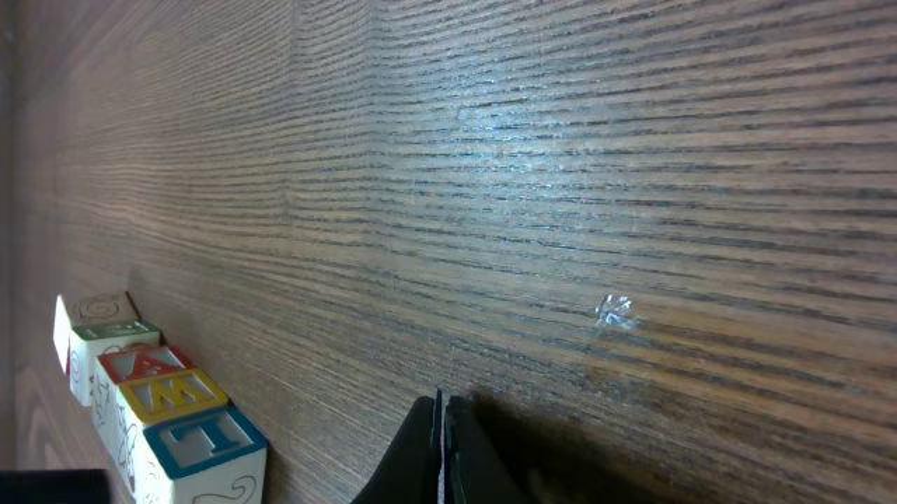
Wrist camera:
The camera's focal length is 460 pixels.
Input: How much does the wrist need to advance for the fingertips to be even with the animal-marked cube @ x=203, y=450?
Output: Approx. 3.2 cm.
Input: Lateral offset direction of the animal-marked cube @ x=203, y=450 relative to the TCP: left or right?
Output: Left.
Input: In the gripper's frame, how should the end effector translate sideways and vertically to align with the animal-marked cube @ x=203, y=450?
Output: 7.7 cm left, 4.7 cm down.
